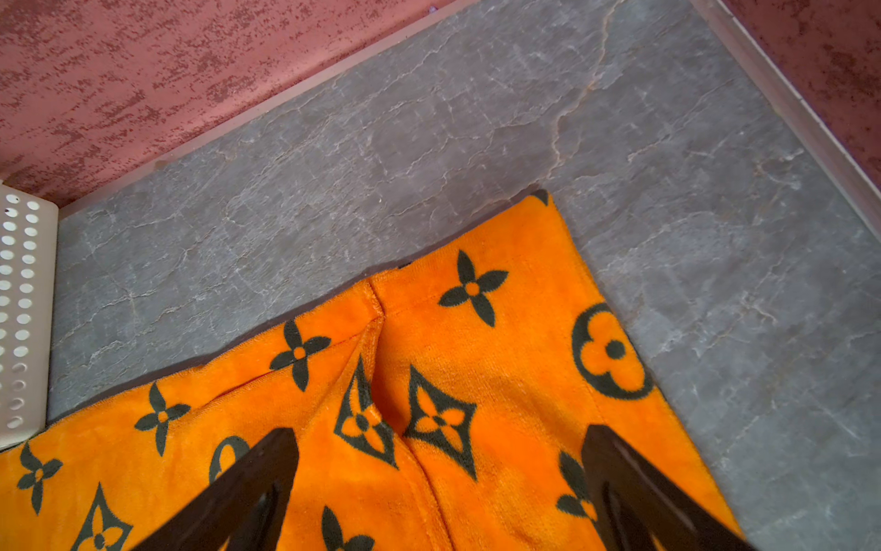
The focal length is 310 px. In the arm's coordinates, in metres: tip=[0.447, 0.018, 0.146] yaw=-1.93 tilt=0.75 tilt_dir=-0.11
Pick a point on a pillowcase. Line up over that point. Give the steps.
Pillowcase: at (476, 363)
Spot straight below the gripper: (479, 399)
Gap right in the image ≈ -0.001 m
Gap up in the image ≈ 0.023 m
Image right, in the arm's axes = (cos(yaw), sin(yaw)) = (cos(-1.93), sin(-1.93)) = (-0.352, -0.936)
Image up, in the arm's axes = (-sin(yaw), cos(yaw)) = (0.936, -0.352)
Move = gap right · image right + gap up · image up = -0.001 · (-0.352, -0.936) + 0.023 · (0.936, -0.352) = (0.022, -0.007) m
Goal = tip + move = (0.447, 0.018) + (0.022, -0.007) = (0.469, 0.011) m
Length of the move = √(0.022² + (-0.007)²) = 0.023 m
Lined up already (within 0.02 m)? 0.023 ≥ 0.02, so no
